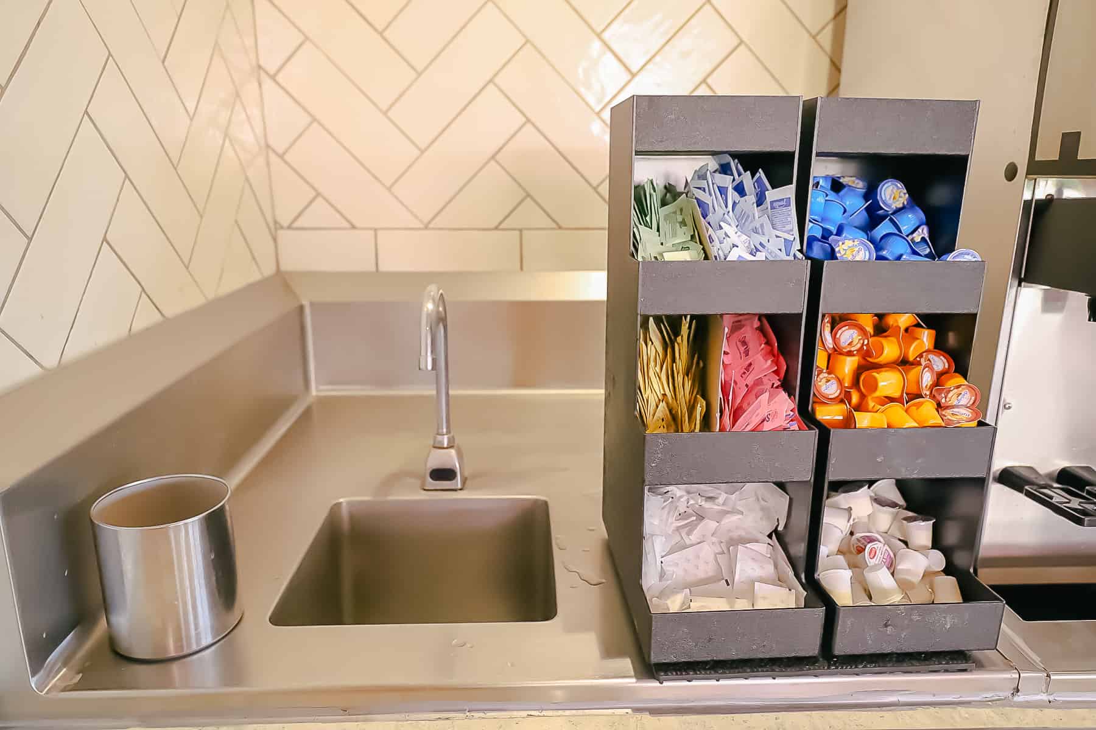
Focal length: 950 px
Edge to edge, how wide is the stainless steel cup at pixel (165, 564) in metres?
About 0.160 meters, judging by the image.
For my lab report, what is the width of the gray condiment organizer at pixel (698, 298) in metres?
0.160 meters wide.
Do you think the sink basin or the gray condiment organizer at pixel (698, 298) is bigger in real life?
It'd be the gray condiment organizer.
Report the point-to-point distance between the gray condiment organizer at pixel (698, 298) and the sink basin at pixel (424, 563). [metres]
0.551 meters or so.
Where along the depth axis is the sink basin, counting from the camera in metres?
About 1.159 meters.
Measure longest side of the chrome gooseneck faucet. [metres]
Somewhere around 0.244 meters.
